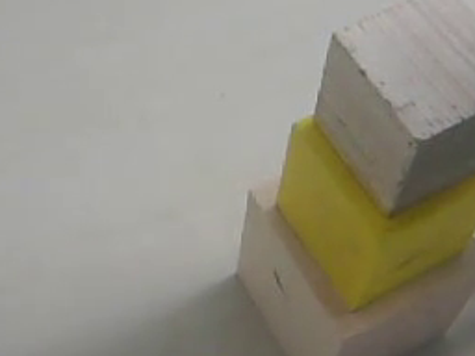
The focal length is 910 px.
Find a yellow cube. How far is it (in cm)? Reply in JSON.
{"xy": [368, 254], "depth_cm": 33.8}
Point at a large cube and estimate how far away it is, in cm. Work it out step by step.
Pixel: (418, 99)
Edge pixels: (378, 13), (461, 179)
Apparent size = √((461 − 378)² + (179 − 13)²) = 186 px
Real size ≈ 6.5 cm
Distance from the camera = focal length × real size / apparent size = 910 × 6.5 / 186 = 31.8 cm
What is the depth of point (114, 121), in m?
0.51
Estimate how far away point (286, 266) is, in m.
0.39
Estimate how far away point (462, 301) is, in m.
0.42
